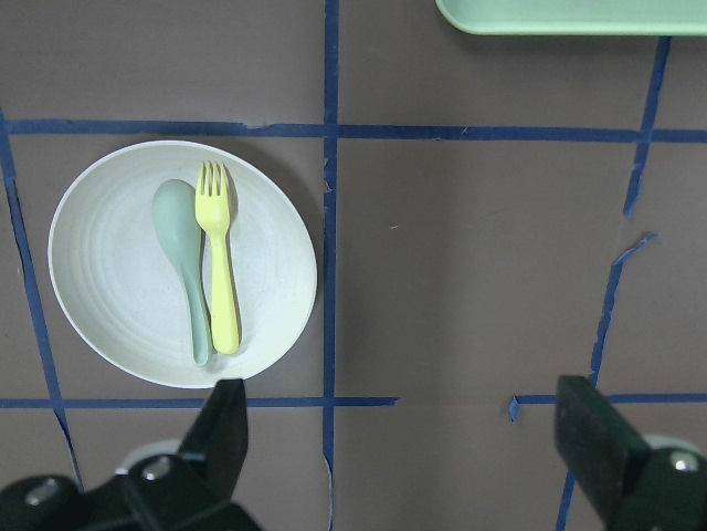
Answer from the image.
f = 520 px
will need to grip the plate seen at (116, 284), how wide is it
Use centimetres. 20.1 centimetres.
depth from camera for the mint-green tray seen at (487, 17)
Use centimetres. 36.0 centimetres.
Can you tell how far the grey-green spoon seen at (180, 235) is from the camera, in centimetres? 39.1 centimetres.
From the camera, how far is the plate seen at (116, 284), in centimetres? 41.4 centimetres.
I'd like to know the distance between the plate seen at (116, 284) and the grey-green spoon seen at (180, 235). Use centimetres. 7.5 centimetres.
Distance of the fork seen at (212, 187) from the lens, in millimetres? 381 millimetres.
